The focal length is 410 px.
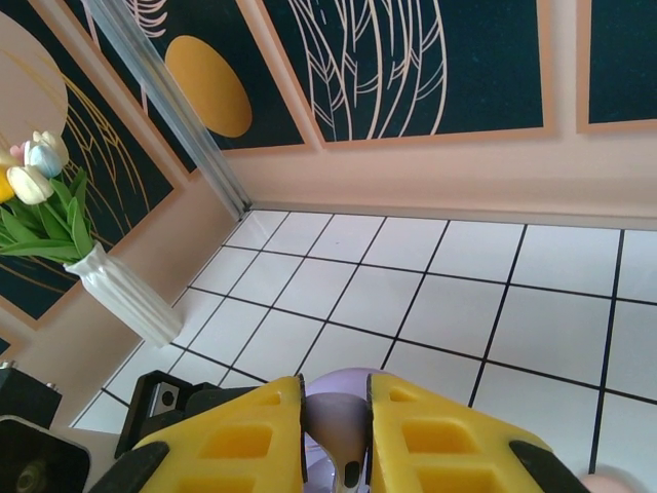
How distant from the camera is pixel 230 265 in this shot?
70.1 centimetres

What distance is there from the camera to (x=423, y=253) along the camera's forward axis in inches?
21.36

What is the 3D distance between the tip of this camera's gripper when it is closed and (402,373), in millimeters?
361

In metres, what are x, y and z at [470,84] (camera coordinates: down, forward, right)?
(-0.188, 0.456, 0.161)

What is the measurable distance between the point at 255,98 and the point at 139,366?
44.9 centimetres

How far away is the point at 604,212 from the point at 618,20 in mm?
215

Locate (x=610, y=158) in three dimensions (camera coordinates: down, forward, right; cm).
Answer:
(-10.0, 43.8, 30.8)

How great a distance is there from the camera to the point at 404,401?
78 millimetres

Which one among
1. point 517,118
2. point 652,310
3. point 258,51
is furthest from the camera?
point 258,51

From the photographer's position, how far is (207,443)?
0.066 meters

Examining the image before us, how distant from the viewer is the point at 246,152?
0.752 m

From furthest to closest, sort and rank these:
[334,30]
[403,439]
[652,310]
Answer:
[334,30] → [652,310] → [403,439]

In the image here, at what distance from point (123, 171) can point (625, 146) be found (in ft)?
2.324

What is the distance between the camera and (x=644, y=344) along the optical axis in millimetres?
359

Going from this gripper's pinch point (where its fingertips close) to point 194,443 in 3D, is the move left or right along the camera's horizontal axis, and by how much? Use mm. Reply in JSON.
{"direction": "left", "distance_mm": 23}

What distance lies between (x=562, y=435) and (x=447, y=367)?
0.377ft

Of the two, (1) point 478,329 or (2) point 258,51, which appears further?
(2) point 258,51

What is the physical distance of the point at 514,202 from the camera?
0.540 metres

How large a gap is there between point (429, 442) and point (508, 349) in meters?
0.377

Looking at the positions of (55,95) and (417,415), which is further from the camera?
(55,95)

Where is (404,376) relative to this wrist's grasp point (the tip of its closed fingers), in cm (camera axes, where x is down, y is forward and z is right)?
(9.9, 33.5, 7.9)

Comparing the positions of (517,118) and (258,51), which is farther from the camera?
(258,51)

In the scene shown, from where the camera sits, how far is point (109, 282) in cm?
52.7

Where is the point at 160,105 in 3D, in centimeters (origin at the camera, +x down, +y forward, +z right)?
(-25.6, 70.8, -29.5)

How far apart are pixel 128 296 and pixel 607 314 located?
0.565 meters

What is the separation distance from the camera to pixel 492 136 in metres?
0.488

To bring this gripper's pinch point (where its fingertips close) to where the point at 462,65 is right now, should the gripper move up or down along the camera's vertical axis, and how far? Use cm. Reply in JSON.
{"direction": "up", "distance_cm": 23.9}
